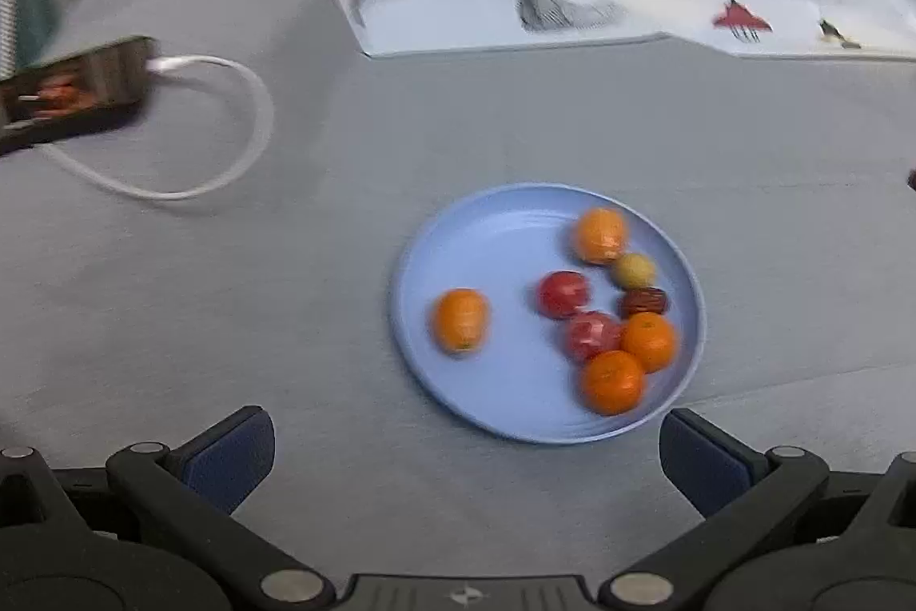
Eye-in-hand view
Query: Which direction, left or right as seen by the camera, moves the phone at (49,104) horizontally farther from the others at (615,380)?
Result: Left.
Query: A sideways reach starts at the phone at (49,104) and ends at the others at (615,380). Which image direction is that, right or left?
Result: Right.
